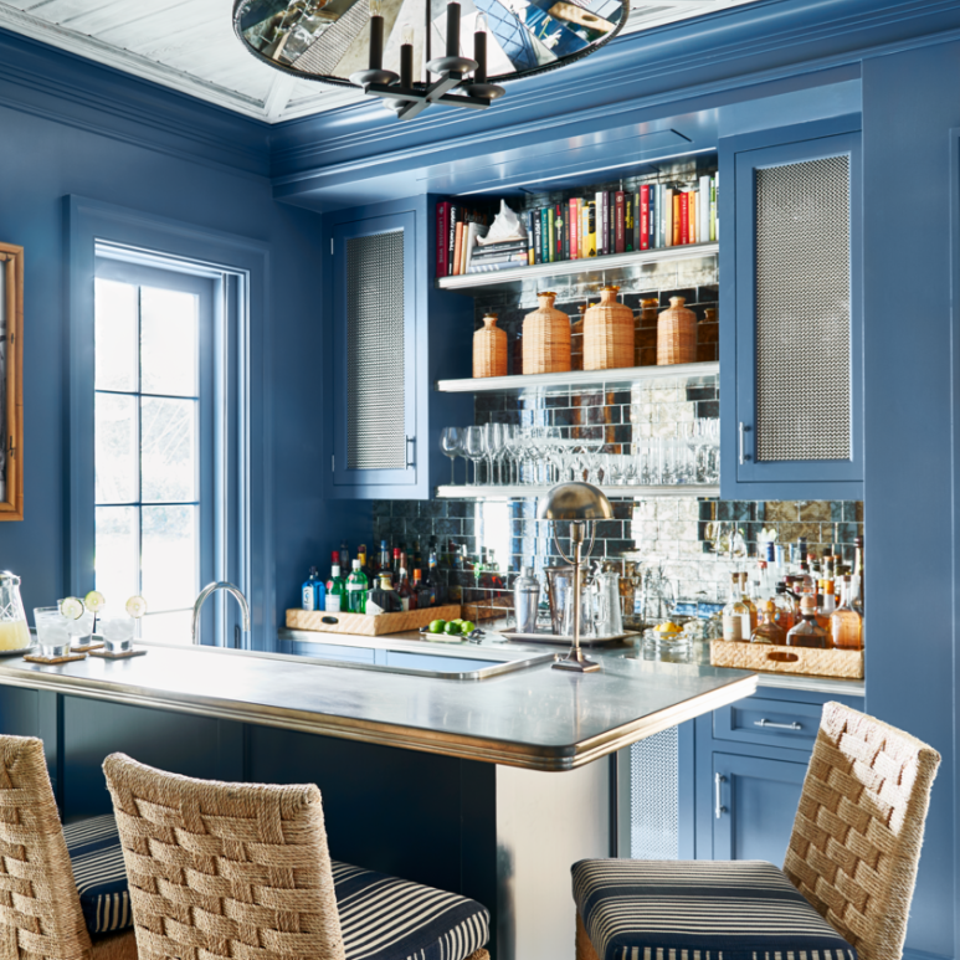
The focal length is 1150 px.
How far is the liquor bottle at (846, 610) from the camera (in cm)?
358.8
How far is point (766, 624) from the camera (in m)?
3.809
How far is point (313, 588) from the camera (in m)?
4.738
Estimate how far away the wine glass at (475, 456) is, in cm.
446.5
